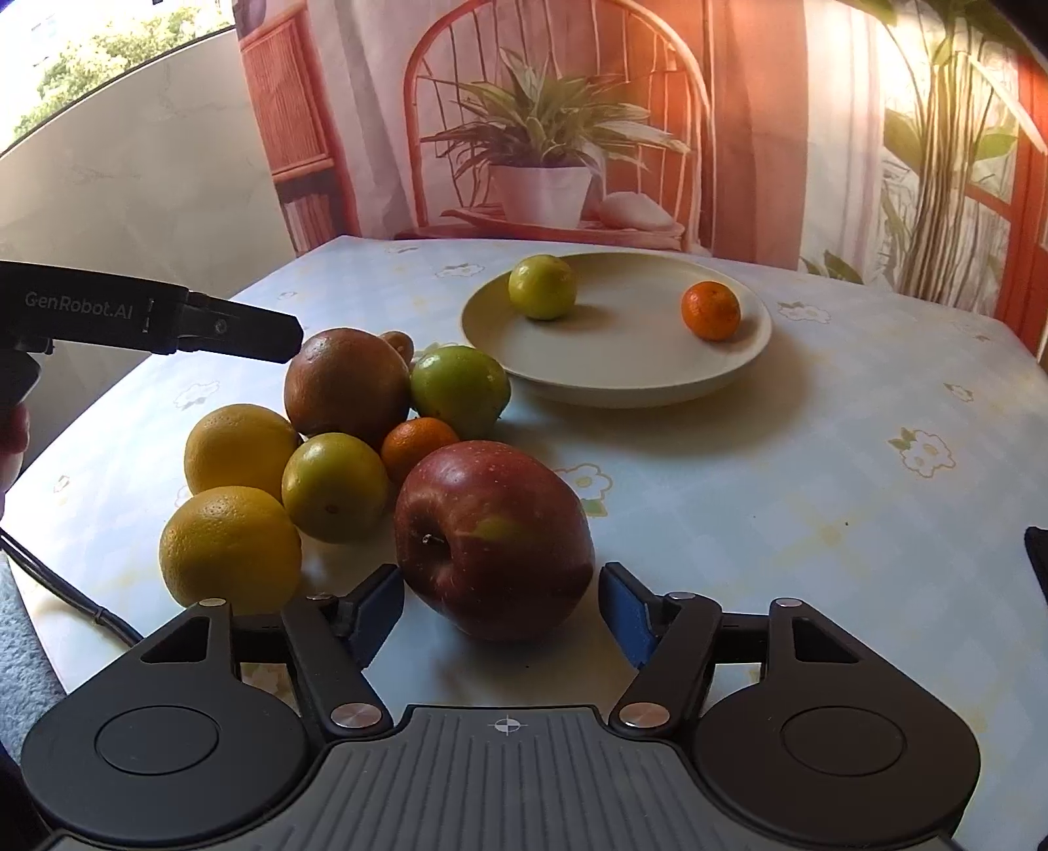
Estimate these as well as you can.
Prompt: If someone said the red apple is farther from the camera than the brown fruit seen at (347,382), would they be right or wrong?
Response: wrong

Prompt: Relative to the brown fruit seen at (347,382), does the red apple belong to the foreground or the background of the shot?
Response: the foreground

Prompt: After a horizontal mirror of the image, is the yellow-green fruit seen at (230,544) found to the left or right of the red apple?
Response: right

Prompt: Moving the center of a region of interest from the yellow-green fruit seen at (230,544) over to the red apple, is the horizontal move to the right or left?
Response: right

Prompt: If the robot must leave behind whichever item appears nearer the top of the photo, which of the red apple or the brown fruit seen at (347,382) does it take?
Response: the red apple

